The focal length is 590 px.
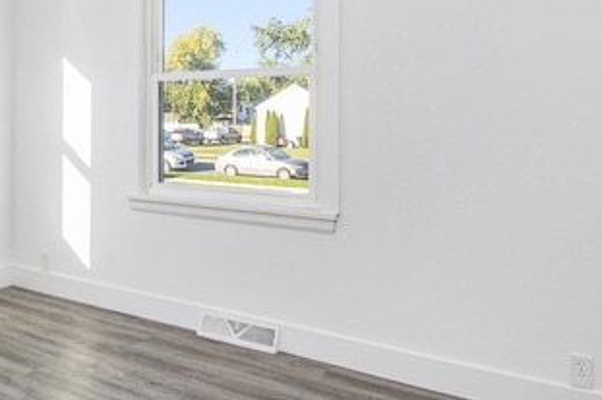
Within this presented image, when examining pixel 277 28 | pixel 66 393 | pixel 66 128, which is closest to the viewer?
pixel 66 393

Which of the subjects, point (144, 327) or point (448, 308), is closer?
point (448, 308)

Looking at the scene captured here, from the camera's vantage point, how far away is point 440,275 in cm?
296

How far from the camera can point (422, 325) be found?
302 centimetres

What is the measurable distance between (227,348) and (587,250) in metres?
1.79

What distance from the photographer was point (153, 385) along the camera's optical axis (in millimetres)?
2808

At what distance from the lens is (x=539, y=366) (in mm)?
2834

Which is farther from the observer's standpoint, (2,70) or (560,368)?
(2,70)

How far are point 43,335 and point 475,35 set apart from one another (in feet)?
9.13

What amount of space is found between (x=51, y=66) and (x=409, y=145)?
2.54 m

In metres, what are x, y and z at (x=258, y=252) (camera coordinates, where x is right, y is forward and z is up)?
(-0.25, 3.36, -0.28)

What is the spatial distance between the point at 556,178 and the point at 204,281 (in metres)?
1.90

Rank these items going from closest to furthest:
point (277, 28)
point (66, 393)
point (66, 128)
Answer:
point (66, 393) → point (277, 28) → point (66, 128)

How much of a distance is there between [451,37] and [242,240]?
1.53 m

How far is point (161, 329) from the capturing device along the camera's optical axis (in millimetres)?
3548

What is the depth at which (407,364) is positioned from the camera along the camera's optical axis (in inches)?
120

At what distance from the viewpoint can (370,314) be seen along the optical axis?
3.12 m

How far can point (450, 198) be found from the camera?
290cm

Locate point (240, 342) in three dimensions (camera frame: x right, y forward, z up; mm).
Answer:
(-351, 3370, -782)

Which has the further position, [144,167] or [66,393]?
[144,167]

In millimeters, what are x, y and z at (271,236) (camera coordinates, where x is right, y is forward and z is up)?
(-175, 3309, -195)

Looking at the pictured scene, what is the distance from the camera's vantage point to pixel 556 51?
266 centimetres

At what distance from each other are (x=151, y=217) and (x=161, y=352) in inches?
33.3
